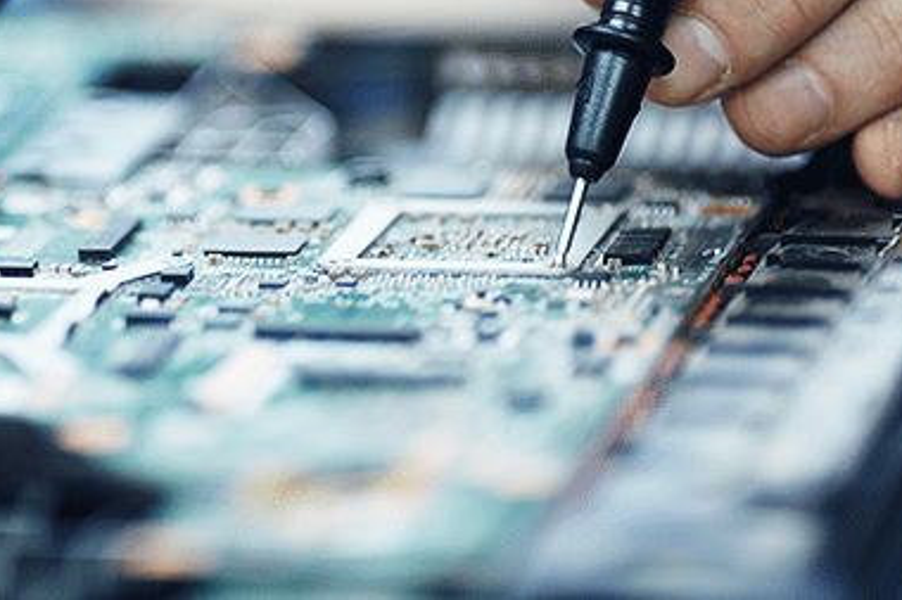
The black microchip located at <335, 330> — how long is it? 2 cm
